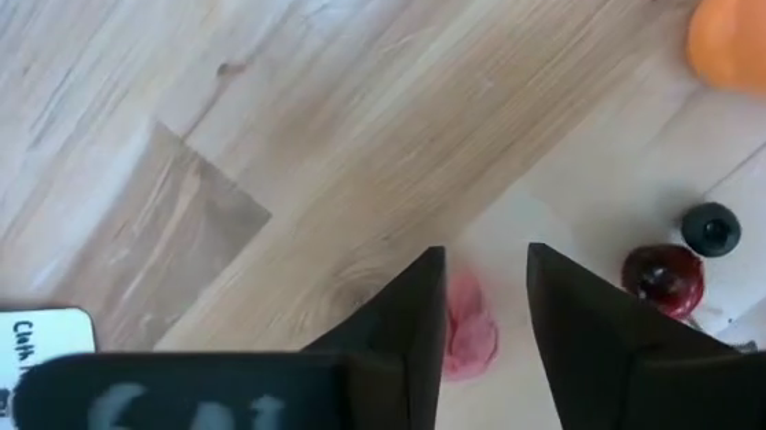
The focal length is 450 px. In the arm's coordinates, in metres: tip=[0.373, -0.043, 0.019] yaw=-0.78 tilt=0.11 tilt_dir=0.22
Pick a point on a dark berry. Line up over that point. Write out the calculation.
Dark berry: pixel (711, 227)
Going straight down, the gripper lands at: (471, 224)
Gap right in the image ~ 0.069 m
Gap up in the image ~ 0.002 m
Image right, in the arm's axes = (cos(yaw), sin(yaw)) = (cos(-0.78), sin(-0.78)) = (0.711, -0.703)
Image up, in the arm's axes = (-sin(yaw), cos(yaw)) = (0.703, 0.711)
Move = gap right * image right + gap up * image up = 0.069 * (0.711, -0.703) + 0.002 * (0.703, 0.711) = (0.050, -0.047) m
Goal = tip + move = (0.373, -0.043) + (0.050, -0.047) = (0.423, -0.090) m
Distance to move = sqrt(0.050**2 + (-0.047)**2) = 0.069 m
Lined up to begin with (within 0.02 m)? 0.069 >= 0.02, so no
